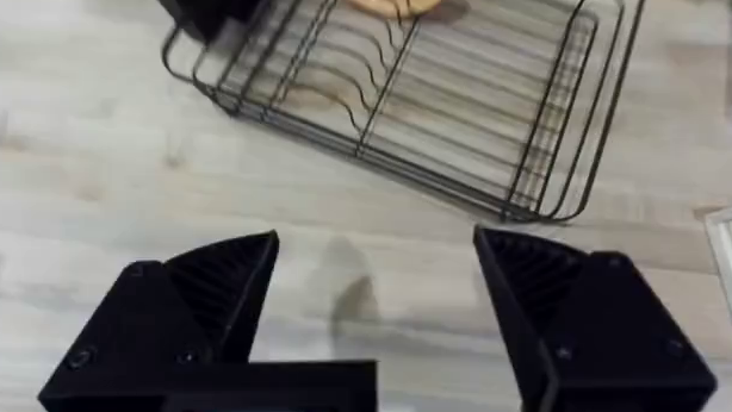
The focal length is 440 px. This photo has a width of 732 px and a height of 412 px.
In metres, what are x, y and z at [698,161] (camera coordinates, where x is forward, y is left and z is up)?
(0.459, -0.353, 0.048)

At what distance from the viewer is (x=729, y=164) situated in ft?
1.498

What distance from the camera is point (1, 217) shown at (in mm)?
460

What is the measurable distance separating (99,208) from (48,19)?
259 millimetres

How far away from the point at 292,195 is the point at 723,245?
43.6cm

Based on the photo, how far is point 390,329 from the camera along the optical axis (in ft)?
1.387

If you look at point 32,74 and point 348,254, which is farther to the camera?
point 32,74

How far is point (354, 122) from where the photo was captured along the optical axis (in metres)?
0.476

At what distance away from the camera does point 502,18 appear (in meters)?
0.510

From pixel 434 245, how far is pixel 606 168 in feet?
0.664

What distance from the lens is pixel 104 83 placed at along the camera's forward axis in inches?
19.66

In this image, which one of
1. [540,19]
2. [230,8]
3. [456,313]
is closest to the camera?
[456,313]

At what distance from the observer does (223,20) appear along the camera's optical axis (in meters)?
0.464

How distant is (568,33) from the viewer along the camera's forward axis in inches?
19.80

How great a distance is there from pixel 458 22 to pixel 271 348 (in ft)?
1.367

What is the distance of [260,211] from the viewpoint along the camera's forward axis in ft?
1.494

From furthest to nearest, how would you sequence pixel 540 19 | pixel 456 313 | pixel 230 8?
1. pixel 540 19
2. pixel 230 8
3. pixel 456 313

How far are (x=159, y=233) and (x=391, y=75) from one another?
0.991ft

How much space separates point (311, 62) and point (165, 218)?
0.768 ft

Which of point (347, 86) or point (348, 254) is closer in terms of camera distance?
point (348, 254)

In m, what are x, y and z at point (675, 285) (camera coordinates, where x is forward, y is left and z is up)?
(0.426, -0.304, -0.078)

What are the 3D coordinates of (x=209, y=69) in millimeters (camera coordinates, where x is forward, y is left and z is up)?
(501, 180, 157)
